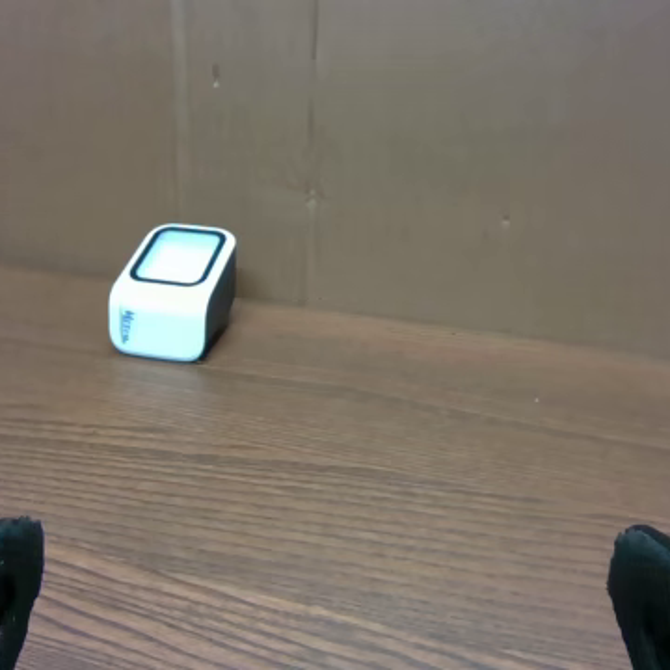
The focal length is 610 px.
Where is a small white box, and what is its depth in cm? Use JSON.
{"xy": [172, 294], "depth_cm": 51.8}
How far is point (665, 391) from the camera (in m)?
0.528
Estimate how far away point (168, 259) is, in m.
0.554
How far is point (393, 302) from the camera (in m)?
0.641
